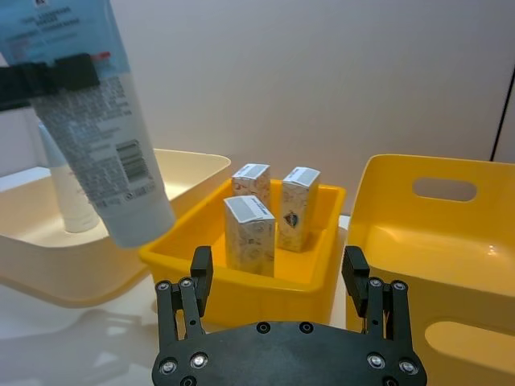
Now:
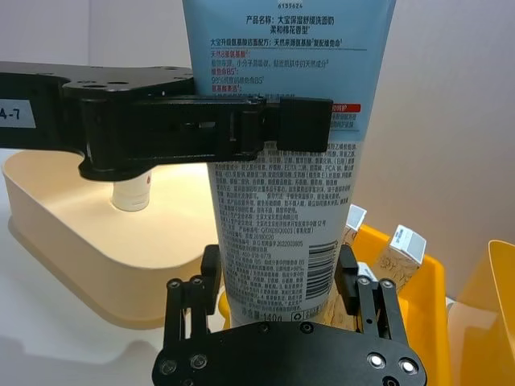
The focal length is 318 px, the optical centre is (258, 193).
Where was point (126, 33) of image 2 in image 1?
hidden
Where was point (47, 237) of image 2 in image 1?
[0, 257]
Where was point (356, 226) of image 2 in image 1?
[255, 176]
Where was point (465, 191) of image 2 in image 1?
[349, 126]
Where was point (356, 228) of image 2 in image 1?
[255, 178]
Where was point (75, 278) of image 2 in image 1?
[30, 282]
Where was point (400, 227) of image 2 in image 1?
[296, 168]
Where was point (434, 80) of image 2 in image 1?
[291, 47]
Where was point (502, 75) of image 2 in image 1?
[334, 27]
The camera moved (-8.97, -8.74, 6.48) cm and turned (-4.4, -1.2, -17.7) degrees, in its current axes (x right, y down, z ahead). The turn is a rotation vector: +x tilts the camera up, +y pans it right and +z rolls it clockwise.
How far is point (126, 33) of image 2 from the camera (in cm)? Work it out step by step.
Match in image 1: hidden, so can't triangulate
Depth by eye ≈ 64.2 cm
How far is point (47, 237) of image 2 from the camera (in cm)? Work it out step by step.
Match in image 1: (0, 257)
Lens distortion: small
With the camera's turn undone = (0, 257) rotated by (4.4, 1.2, 17.7) degrees = (8, 153)
Disparity in y = 153 − 237 = -84 px
Pixels from centre = 153 − 193 = -40 px
Depth = (focal length × move down − pixels from centre × move ahead) / disparity = (318 × (-8.74) − (-40) × 6.48) / (-84) = (-2779.32 − (-259.2)) / (-84) = -2520.12 / (-84) = 30.0 cm
